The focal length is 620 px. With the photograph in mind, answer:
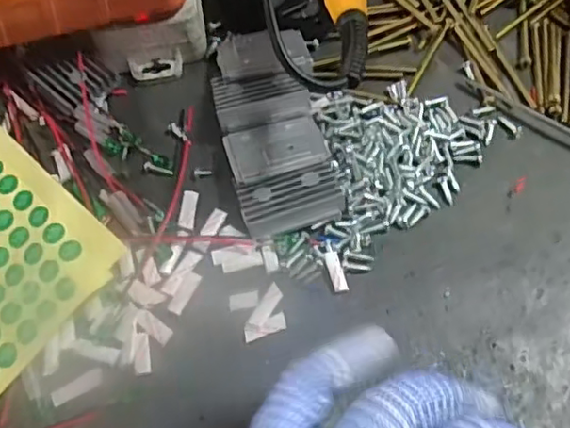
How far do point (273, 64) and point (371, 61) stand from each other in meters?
0.054

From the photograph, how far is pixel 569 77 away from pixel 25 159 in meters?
0.272

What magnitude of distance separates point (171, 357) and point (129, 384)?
20 millimetres

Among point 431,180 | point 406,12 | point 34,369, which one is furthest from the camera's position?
point 406,12

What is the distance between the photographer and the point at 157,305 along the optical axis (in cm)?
27.6

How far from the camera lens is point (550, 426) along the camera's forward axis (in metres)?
0.246

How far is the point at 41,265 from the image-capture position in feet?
0.894

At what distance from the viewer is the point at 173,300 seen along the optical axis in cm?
27.7

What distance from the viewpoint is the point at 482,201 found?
0.952 feet

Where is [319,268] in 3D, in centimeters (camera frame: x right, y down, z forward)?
(1.6, 2.4, 27.7)

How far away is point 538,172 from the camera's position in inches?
11.62

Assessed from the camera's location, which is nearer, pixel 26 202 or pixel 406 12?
pixel 26 202

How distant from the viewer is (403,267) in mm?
278

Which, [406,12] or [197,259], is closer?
[197,259]

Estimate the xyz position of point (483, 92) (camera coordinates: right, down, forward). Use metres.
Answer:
(0.103, -0.063, 0.315)

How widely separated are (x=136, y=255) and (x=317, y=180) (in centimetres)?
8.9

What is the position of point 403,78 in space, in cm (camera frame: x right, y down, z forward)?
(6.2, -7.0, 31.9)

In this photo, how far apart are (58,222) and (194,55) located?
0.378 ft

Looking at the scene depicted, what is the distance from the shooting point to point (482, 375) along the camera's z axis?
10.10 inches

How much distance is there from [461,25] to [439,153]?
3.23 inches

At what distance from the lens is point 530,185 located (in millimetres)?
292

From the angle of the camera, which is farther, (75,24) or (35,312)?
(75,24)

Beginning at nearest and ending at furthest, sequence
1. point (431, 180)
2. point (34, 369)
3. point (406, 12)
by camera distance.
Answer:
point (34, 369) < point (431, 180) < point (406, 12)
